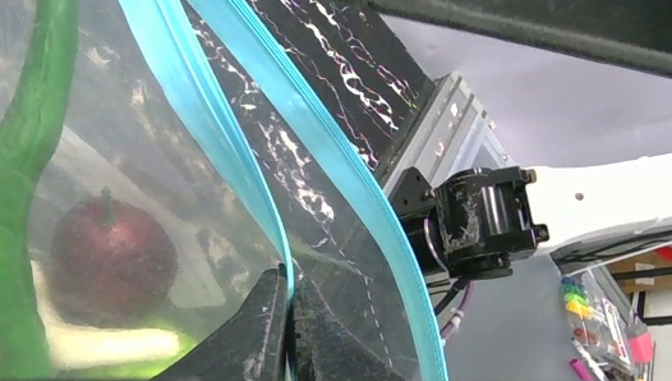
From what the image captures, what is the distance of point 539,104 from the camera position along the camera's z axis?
0.724 meters

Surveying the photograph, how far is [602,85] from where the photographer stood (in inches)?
26.40

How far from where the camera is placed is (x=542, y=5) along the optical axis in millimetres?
113

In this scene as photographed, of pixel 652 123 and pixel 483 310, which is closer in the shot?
pixel 483 310

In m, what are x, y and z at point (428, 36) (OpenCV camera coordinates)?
(0.110, -0.184, 0.684)

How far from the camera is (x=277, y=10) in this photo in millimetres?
539

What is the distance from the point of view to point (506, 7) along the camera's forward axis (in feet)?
0.367

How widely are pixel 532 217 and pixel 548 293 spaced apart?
34.6 centimetres

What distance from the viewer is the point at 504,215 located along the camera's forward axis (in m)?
0.431

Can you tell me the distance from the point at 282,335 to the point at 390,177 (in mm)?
474

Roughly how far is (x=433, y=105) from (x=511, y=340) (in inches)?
11.37

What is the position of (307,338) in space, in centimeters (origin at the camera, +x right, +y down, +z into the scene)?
(-0.5, 2.6, 9.7)

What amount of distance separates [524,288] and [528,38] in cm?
62.9

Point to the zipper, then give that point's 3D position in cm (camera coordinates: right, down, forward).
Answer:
(188, 74), at (-3.6, -2.8, 13.3)

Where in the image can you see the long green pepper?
[27,165]

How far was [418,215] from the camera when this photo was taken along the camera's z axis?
19.78 inches

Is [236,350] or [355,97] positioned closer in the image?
[236,350]

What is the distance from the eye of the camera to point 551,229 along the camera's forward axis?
429 millimetres

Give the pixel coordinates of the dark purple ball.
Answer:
(110, 256)

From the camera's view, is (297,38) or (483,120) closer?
(297,38)
